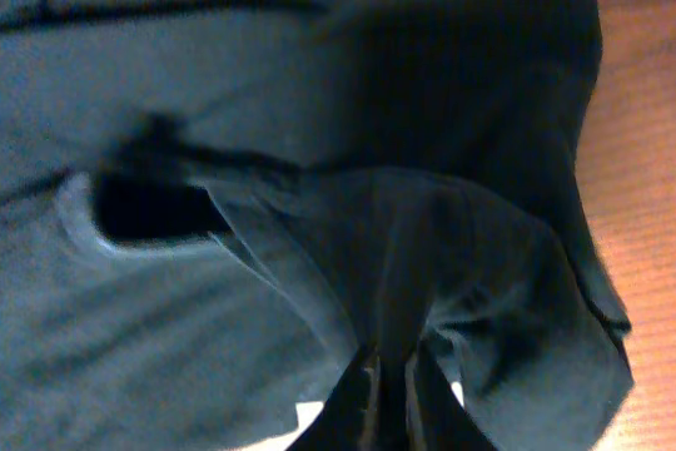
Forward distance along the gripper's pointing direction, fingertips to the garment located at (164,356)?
4.2 centimetres.
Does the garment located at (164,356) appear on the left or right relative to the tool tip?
Left.
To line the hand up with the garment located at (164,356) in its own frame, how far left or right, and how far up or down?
8.4 centimetres left; 3.5 centimetres down.
